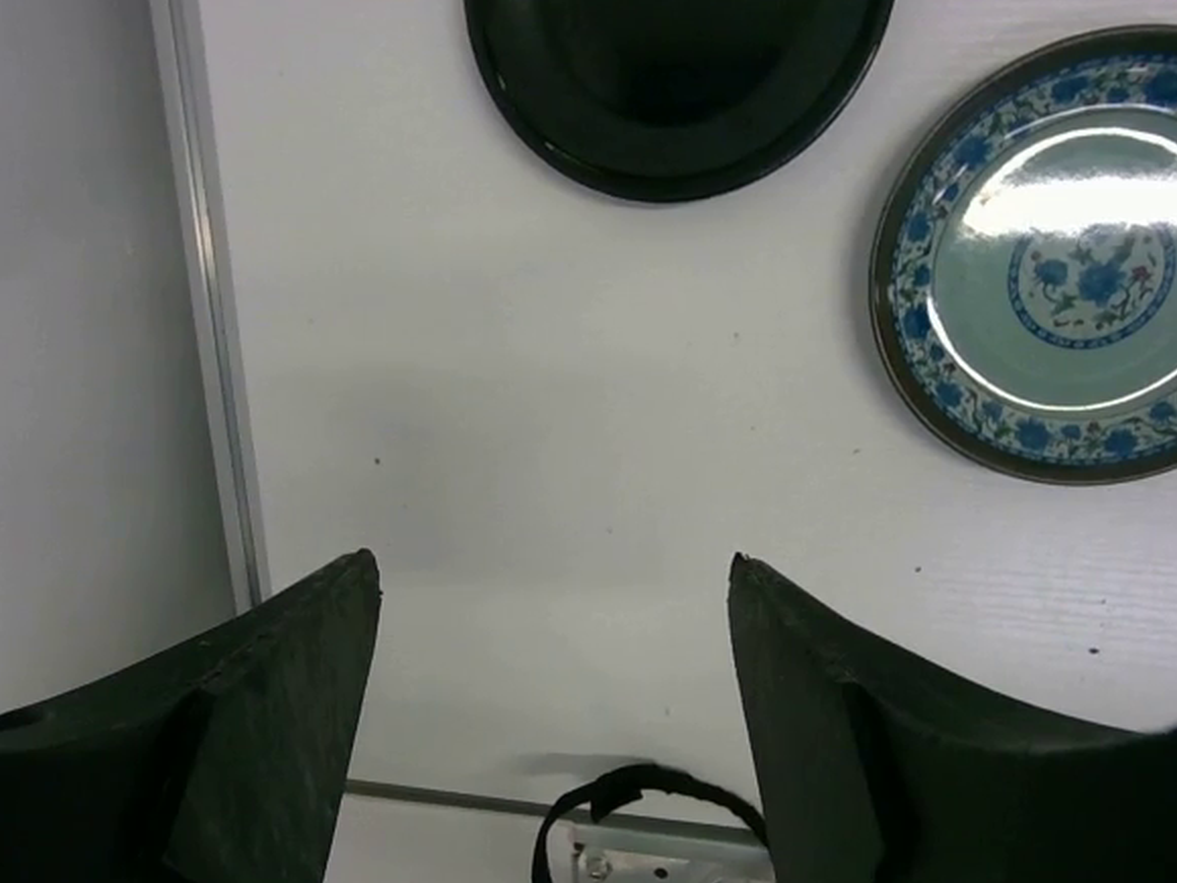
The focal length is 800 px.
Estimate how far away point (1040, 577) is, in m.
0.311
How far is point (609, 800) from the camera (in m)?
0.360
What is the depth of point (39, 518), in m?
0.364
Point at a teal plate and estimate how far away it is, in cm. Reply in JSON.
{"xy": [1052, 248], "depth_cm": 28.0}
